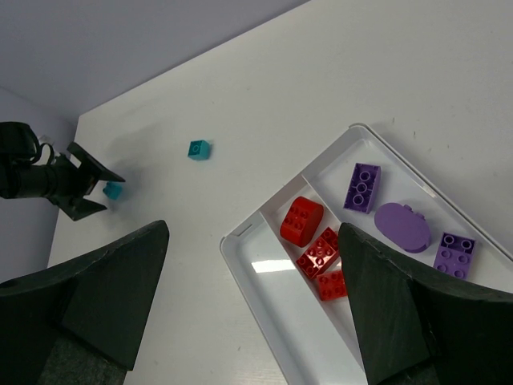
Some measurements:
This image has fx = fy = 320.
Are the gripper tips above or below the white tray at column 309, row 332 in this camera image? Above
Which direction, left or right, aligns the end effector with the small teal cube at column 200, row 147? Left
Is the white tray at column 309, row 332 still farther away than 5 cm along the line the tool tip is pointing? No
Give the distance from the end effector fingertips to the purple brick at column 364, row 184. Roughly 28.3 cm
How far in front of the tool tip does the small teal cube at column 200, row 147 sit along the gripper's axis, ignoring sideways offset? Roughly 34.1 cm
